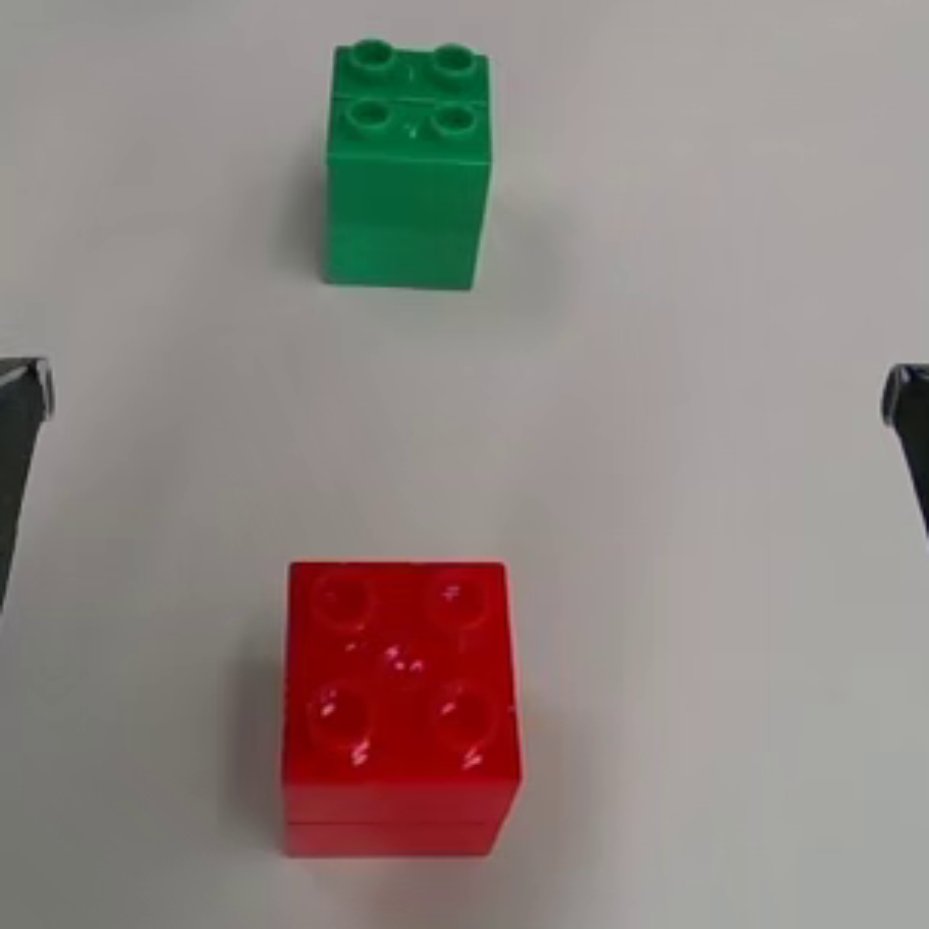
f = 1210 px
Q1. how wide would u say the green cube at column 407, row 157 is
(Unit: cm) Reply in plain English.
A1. Probably around 3.0cm.

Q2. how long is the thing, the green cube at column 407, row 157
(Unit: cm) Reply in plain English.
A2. I make the green cube at column 407, row 157 about 4.6cm.

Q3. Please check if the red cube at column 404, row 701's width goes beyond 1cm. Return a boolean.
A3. True

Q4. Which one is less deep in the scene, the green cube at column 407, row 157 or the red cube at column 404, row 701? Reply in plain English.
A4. The nearer one is the red cube.

